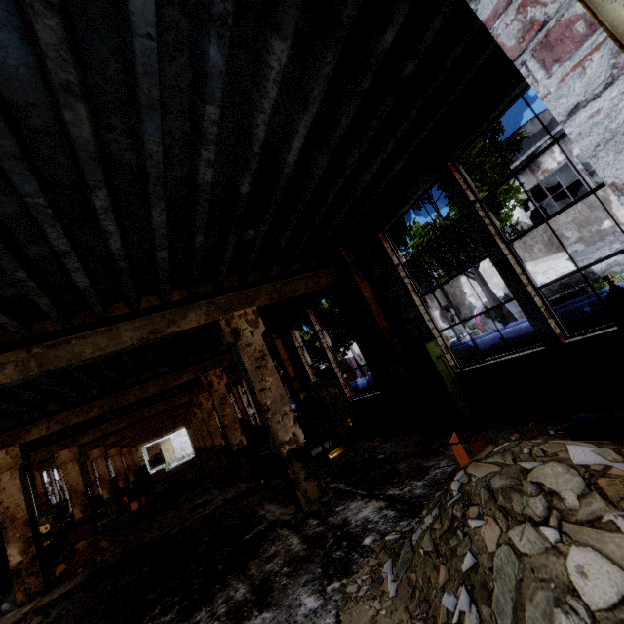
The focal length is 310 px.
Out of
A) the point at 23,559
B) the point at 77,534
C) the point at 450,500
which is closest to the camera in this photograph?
the point at 450,500

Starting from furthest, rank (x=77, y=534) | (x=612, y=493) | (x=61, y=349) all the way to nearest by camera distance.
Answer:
(x=77, y=534), (x=61, y=349), (x=612, y=493)

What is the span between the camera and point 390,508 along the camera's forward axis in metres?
4.27

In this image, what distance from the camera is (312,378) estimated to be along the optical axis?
1162 cm

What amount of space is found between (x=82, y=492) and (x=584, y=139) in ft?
61.0

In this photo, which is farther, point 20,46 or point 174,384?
point 174,384

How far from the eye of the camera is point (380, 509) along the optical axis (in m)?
4.37

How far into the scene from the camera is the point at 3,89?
2.17m

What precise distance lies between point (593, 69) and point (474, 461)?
10.2 feet

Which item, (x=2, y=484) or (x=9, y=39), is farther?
(x=2, y=484)

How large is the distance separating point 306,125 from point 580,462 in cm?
400

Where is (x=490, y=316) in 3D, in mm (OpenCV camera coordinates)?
(9063, 222, 15805)

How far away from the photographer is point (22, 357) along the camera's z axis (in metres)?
4.92

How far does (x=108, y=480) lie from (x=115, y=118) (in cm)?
2241

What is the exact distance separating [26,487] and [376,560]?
35.1ft

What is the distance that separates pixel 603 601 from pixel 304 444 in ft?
15.5

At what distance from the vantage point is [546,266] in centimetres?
2302

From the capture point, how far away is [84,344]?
531cm

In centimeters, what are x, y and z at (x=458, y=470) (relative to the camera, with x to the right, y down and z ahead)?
(208, 224, 441)

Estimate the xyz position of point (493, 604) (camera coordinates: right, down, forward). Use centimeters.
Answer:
(119, 192, 204)

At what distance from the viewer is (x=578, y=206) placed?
2050 centimetres

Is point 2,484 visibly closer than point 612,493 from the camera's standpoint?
No

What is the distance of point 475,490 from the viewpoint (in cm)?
267
